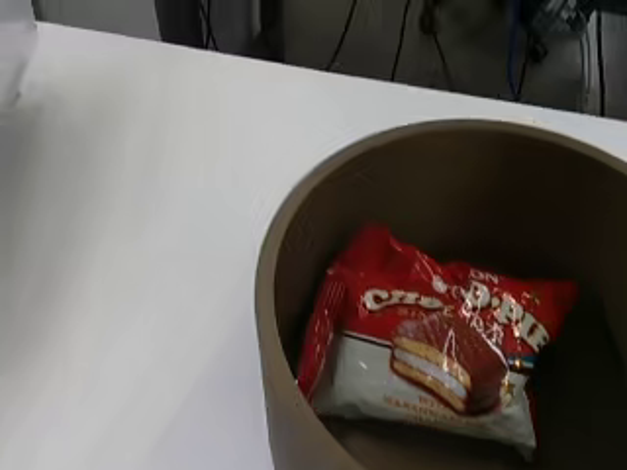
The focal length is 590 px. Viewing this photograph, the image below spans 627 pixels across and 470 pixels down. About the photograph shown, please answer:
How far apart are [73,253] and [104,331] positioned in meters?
0.076

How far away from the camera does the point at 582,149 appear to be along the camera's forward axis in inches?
9.59

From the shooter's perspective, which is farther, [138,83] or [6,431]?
[138,83]

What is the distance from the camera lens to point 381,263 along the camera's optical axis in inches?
11.40

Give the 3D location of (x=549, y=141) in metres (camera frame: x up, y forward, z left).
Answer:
(0.039, 0.248, -0.097)

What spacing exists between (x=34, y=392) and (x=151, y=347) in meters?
0.077

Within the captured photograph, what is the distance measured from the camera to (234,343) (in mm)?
413

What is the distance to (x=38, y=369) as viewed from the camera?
39.8 cm

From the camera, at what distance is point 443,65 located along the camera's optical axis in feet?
6.743

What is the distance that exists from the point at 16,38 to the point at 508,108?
42.1 centimetres

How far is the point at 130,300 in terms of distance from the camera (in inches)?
17.00

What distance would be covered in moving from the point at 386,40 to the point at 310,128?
1684 mm

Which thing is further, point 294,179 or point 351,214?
point 294,179

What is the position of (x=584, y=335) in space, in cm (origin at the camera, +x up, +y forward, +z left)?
(-5.1, 30.5, -13.6)

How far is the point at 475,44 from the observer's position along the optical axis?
6.978 ft

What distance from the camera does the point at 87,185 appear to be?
49.8cm

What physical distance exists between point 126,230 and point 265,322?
31.2 centimetres

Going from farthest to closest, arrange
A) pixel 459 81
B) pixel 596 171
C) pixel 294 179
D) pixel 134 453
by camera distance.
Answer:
pixel 459 81 > pixel 294 179 > pixel 134 453 > pixel 596 171

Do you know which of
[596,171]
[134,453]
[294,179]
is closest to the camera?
[596,171]

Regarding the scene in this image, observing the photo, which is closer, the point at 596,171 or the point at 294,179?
the point at 596,171

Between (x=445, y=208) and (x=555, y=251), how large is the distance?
0.057 metres

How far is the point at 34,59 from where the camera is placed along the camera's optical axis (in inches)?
23.47

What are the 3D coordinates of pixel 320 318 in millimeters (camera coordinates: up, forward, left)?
(-40, 282, -2)
